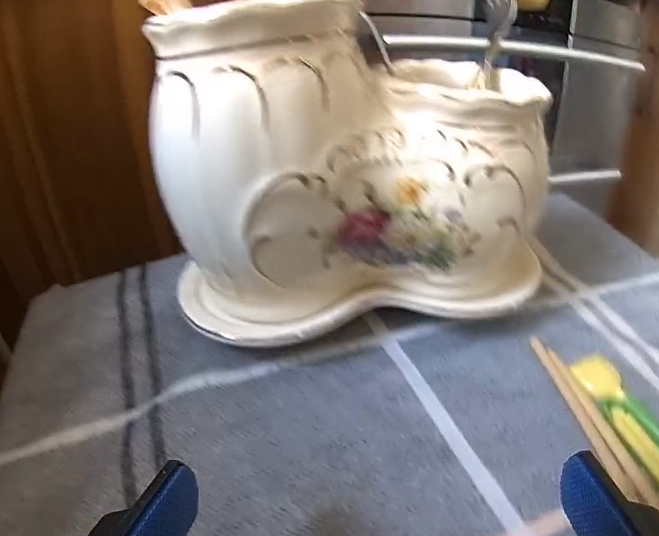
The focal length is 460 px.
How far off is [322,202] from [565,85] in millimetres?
640

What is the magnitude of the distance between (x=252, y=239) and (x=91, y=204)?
395mm

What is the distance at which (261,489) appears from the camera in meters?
0.153

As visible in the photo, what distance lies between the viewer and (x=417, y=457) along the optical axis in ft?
0.532

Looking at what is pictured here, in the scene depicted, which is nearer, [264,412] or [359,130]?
[359,130]

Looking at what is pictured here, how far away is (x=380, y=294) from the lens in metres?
0.209

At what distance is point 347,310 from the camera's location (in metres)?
0.202

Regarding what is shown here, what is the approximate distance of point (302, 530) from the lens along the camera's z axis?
139 millimetres

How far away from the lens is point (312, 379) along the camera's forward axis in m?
0.199

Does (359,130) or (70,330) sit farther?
(70,330)

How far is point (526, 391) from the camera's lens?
0.607ft

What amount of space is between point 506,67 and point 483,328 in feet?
1.639

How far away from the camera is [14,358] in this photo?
8.66 inches

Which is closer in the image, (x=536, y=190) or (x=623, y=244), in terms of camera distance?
(x=536, y=190)

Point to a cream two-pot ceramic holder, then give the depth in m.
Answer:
(352, 164), 0.164 m

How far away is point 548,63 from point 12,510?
0.758 meters

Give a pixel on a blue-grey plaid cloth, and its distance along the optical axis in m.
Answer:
[352,476], 0.157 m

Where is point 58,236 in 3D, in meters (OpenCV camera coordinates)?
(-0.319, -0.047, 0.470)

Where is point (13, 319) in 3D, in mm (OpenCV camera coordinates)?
(-412, 48, 487)
